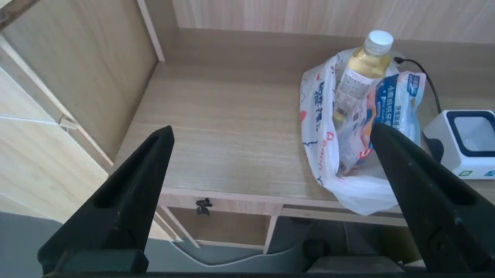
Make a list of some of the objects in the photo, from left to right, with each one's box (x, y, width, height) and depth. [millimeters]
- white plastic bag: [300, 49, 98, 166], 374 mm
- yellow bottle: [333, 30, 61, 98], 415 mm
- white electronic device: [423, 110, 72, 69], 433 mm

